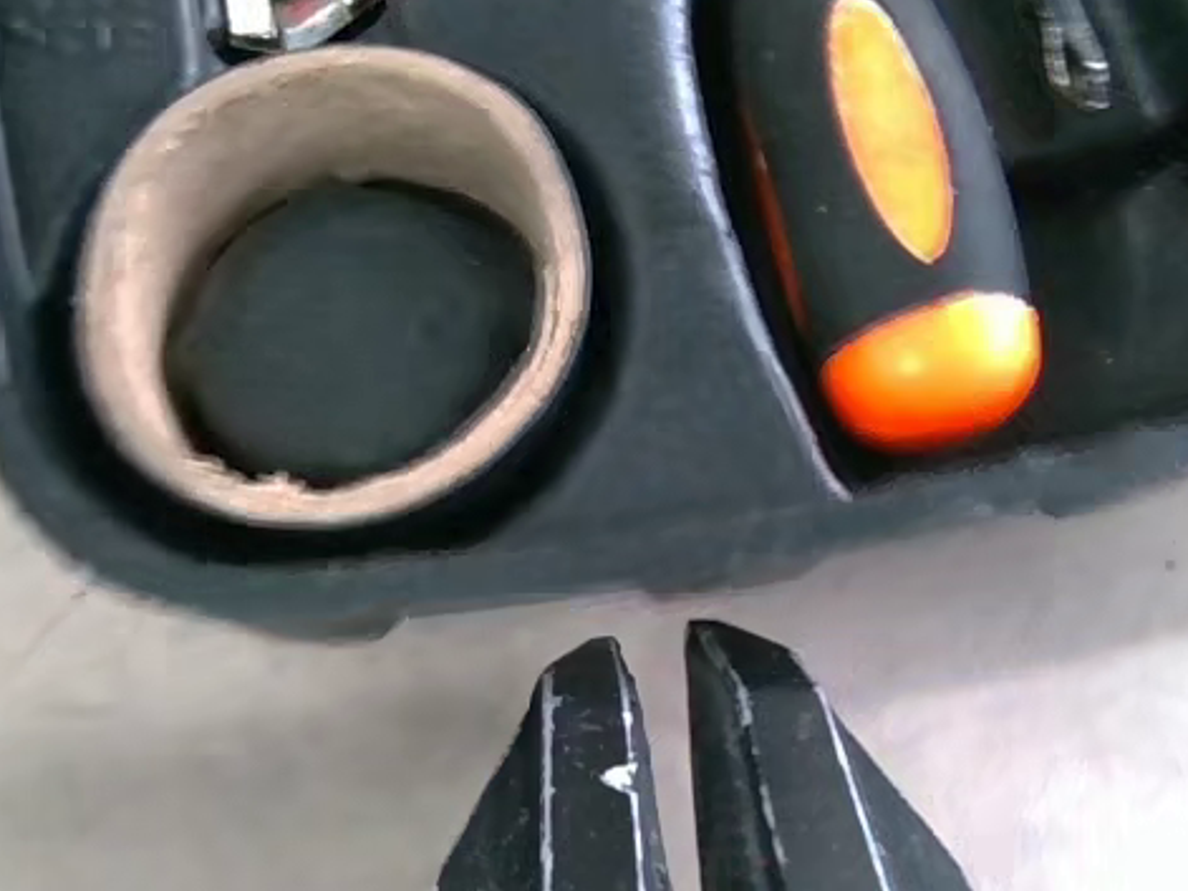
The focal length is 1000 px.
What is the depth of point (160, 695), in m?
0.11
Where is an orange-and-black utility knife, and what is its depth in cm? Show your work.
Pixel: (886, 205)
Opposite edges: (765, 219), (995, 152)
Apparent span = √((995 − 765)² + (219 − 152)²) = 240 px
Real span ≈ 2.4 cm
Distance = focal length × real span / apparent span = 1000 × 2.4 / 240 = 10.0 cm
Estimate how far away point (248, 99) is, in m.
0.10
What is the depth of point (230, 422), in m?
0.10
